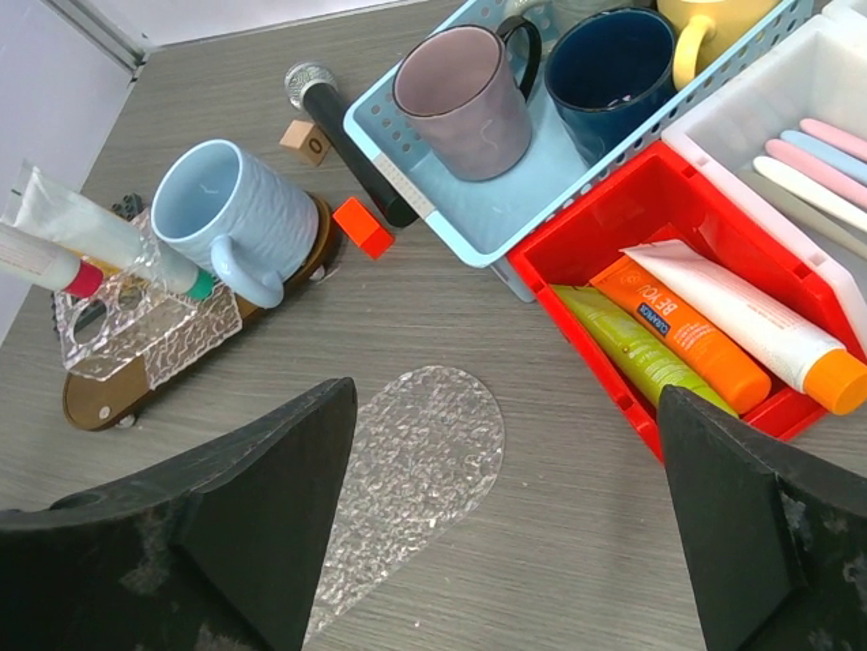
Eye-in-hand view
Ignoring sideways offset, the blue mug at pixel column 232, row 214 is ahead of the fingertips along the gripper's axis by 25.5 cm.
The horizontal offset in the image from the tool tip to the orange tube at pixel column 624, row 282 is 7.8 cm to the right.
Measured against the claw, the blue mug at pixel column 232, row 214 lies left.
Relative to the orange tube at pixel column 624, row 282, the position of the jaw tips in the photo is lower.
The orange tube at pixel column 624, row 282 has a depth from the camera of 40.3 cm.
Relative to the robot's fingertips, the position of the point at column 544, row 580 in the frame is lower.
